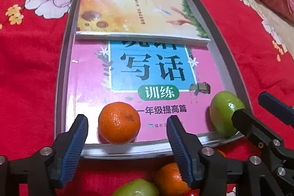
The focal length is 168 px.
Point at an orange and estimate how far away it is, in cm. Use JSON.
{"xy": [119, 126], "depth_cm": 13.6}
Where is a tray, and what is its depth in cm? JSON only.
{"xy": [62, 84], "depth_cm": 15.6}
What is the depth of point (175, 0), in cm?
29.6
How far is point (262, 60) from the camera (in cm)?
26.7
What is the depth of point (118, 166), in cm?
14.6
